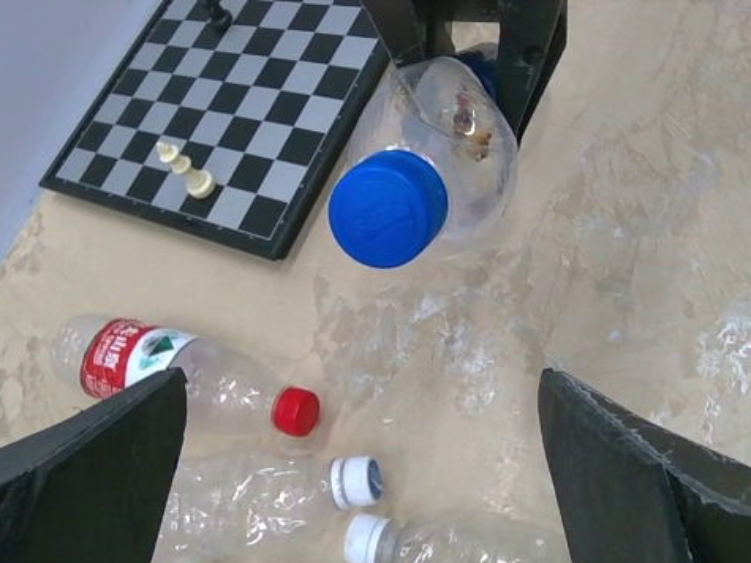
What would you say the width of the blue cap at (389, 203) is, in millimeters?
about 34 millimeters

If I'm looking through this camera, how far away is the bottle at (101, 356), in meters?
about 0.451 meters

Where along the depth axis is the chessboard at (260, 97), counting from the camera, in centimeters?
about 57.3 centimeters

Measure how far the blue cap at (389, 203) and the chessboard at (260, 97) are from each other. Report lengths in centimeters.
about 44.6 centimeters

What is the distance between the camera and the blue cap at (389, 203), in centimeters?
about 17.2 centimeters

